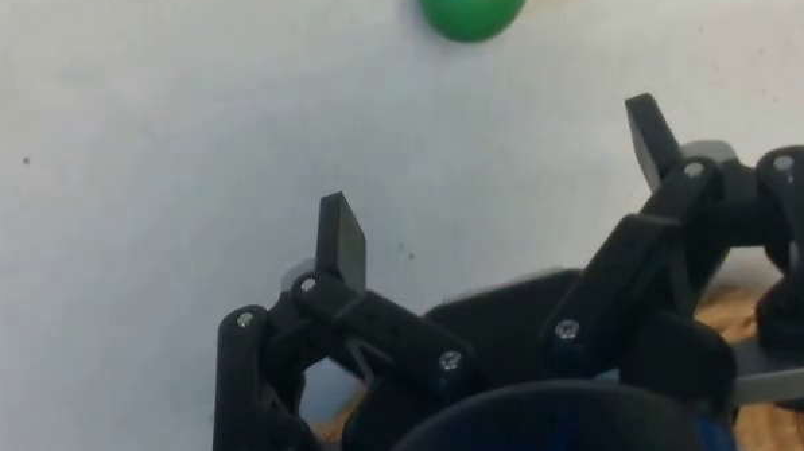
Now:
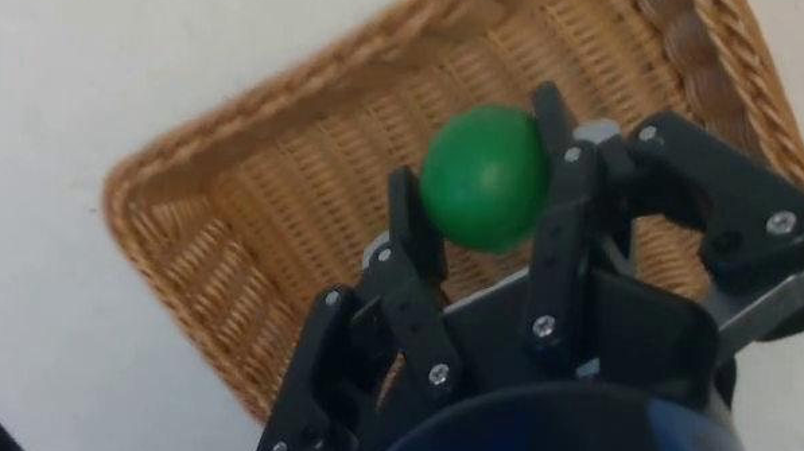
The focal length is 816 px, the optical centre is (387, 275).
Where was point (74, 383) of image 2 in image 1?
out of view
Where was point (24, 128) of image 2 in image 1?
[162, 349]
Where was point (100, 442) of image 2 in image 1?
out of view
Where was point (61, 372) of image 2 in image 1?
out of view
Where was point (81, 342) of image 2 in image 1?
out of view
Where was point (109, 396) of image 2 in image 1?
out of view
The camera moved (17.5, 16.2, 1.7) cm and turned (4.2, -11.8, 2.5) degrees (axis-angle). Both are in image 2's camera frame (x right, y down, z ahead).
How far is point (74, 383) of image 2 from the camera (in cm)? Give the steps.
Same point in image 1: out of view, so can't triangulate
Estimated depth: about 56.0 cm
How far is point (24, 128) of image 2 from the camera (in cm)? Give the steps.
Same point in image 1: (162, 349)
Lens distortion: small
With the camera's turn undone = (162, 349) rotated by (-4.2, 11.8, -2.5) degrees = (339, 412)
Shift in x = 339 - 24 = 315 px
Pixels from centre = 339 - 387 = -48 px
Depth = (focal length * move right - pixels from centre * move ahead) / shift = (816 * 17.5 - (-48) * 1.7) / 315 = (14280 - (-81.6)) / 315 = 14361.6 / 315 = 45.6 cm
